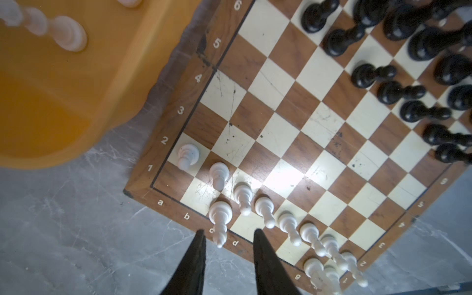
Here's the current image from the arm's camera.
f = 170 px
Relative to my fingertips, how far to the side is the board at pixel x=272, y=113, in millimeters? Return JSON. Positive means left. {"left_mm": -34}
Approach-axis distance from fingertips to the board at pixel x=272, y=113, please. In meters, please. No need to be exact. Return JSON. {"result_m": 0.06}
